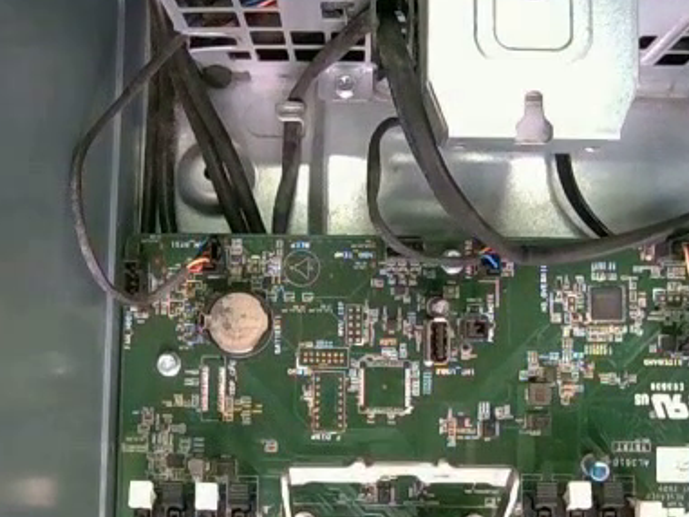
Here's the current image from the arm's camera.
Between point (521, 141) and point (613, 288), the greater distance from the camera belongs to point (613, 288).
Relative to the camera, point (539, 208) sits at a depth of twenty-six centimetres.
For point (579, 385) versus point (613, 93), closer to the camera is point (613, 93).
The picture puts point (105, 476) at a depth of twenty-three centimetres.
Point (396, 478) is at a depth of twenty-three centimetres.
